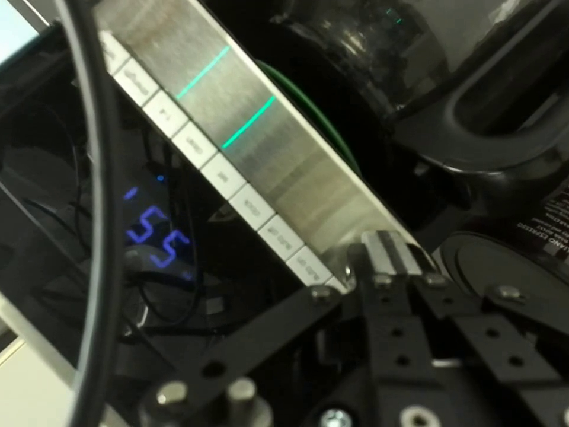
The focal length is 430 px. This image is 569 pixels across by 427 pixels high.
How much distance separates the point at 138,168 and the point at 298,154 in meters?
0.061

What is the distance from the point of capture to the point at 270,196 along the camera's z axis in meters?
0.169

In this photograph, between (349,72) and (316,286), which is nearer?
(316,286)

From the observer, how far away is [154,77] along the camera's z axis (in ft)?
0.553

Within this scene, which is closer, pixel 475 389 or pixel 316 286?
pixel 475 389

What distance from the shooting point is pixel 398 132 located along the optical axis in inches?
7.64

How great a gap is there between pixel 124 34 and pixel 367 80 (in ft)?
0.355

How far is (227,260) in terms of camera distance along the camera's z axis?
0.553 feet

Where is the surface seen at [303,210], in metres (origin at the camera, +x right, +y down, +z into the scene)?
(0.007, -0.001, 0.170)

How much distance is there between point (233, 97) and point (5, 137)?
86 millimetres

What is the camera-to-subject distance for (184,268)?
16.8 cm

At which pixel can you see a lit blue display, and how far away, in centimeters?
(154,237), 16.7 centimeters

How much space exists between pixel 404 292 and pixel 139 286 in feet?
0.325

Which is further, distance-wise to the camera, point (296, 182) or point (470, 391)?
point (296, 182)

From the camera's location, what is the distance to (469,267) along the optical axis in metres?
0.329

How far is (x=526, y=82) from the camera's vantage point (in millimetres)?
205

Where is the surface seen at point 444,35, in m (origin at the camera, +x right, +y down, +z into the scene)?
(0.078, -0.087, 0.210)

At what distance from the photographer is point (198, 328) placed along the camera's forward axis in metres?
0.167
